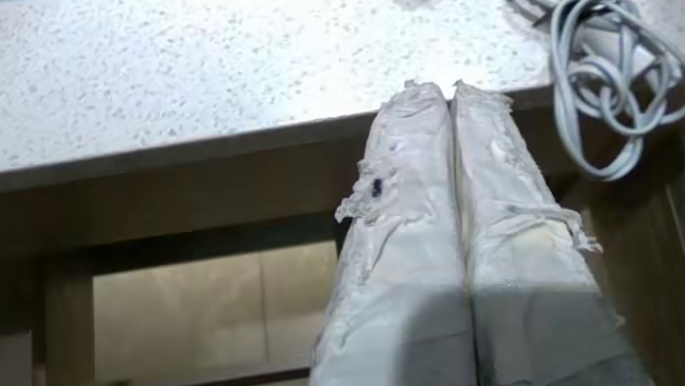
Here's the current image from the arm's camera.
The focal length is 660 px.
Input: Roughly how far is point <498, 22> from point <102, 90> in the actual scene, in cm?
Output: It's about 27.4 centimetres.
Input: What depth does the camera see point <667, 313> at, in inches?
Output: Somewhere near 29.2 inches.
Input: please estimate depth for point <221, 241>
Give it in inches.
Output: 41.4 inches.
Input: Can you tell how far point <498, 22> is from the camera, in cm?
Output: About 43.8 centimetres from the camera.
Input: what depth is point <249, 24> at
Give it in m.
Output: Depth: 0.457 metres.
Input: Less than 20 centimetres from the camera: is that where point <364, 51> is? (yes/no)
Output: no
